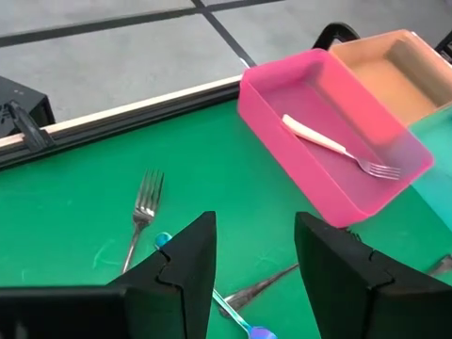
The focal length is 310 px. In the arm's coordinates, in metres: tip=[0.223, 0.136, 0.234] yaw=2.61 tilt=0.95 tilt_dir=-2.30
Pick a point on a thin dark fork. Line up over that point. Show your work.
Thin dark fork: pixel (151, 188)
Going straight down, the gripper lands at: (174, 318)
Offset right in the image ≈ -0.043 m
Offset up in the image ≈ 0.138 m
Image right, in the arm's axes = (cos(yaw), sin(yaw)) = (cos(2.61), sin(2.61)) = (-0.862, 0.507)
Image up, in the arm's axes = (-sin(yaw), cos(yaw)) = (-0.507, -0.862)
Move = offset right × image right + offset up × image up = -0.043 × (-0.862, 0.507) + 0.138 × (-0.507, -0.862) = (-0.033, -0.141) m
Goal = tip + move = (0.223, 0.136) + (-0.033, -0.141) = (0.190, -0.005) m
Distance to move = √((-0.033)² + (-0.141)²) = 0.145 m
Lined up before the move (within 0.02 m)? 0.145 ≥ 0.02, so no
